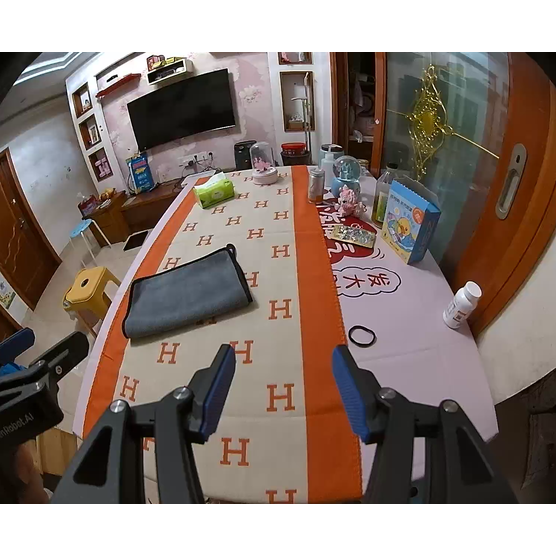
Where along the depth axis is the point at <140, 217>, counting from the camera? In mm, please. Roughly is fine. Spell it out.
Two thousand one hundred three millimetres

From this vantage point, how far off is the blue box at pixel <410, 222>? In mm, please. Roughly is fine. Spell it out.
Four hundred forty-four millimetres

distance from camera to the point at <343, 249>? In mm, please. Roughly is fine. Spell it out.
Five hundred fifty-two millimetres

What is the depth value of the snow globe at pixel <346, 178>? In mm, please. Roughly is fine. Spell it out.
Six hundred eighty-four millimetres

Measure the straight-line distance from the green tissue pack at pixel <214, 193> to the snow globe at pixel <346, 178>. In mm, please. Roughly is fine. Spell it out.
Four hundred sixty-two millimetres

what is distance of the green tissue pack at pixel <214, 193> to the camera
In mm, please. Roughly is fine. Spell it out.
Seven hundred sixty-one millimetres

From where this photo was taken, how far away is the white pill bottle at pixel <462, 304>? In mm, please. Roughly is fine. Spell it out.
Three hundred nineteen millimetres

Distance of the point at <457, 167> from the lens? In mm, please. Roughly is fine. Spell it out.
Three hundred ninety millimetres

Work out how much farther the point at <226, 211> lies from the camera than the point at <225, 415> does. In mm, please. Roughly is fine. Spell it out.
Four hundred twenty-seven millimetres

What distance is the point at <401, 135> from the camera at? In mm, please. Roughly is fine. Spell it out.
Six hundred thirty-one millimetres

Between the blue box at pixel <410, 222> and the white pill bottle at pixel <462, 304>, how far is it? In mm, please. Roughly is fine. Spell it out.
Two hundred nineteen millimetres

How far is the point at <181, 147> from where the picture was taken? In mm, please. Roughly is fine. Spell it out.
One thousand nine hundred forty-two millimetres

